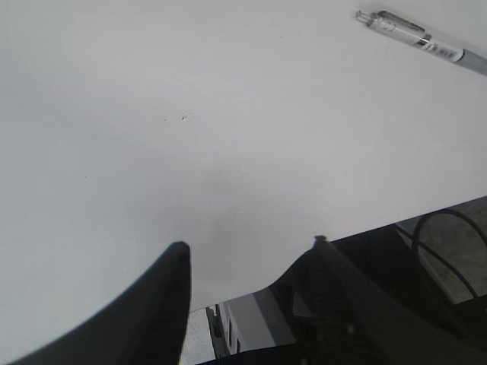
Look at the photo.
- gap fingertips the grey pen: 24.6 cm
